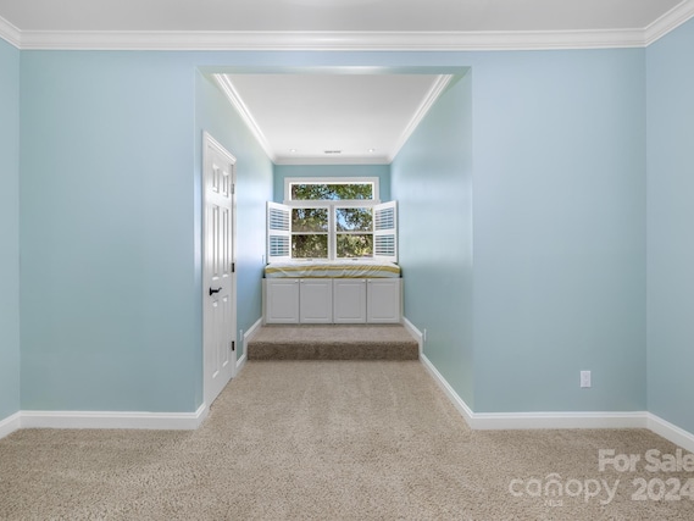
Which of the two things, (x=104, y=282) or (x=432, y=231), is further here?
(x=432, y=231)

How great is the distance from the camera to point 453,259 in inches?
131

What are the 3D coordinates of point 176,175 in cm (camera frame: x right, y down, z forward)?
(-117, -59, 280)

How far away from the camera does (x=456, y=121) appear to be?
10.5ft

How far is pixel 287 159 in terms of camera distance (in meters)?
6.49

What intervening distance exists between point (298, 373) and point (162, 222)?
6.59ft

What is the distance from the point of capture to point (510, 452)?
8.35 feet

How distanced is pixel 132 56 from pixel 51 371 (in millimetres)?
2232

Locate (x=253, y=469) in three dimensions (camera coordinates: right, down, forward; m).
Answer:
(-0.53, 1.18, 2.31)

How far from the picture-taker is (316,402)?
3.31m

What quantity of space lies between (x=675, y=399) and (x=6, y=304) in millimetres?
4365

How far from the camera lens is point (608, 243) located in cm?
288

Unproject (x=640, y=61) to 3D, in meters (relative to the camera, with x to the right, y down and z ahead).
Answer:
(2.00, -1.35, 2.87)

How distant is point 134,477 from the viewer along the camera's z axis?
2.21 meters

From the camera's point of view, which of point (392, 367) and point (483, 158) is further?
point (392, 367)

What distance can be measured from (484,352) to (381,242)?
372cm

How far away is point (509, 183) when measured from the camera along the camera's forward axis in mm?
2868

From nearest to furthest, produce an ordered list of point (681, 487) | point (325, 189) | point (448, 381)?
point (681, 487) < point (448, 381) < point (325, 189)

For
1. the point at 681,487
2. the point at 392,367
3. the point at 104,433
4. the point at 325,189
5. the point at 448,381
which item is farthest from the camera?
the point at 325,189

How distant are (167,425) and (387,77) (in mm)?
3205

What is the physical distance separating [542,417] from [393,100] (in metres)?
3.05

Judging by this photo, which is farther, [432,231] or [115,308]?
[432,231]

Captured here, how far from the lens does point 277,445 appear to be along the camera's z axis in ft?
8.48
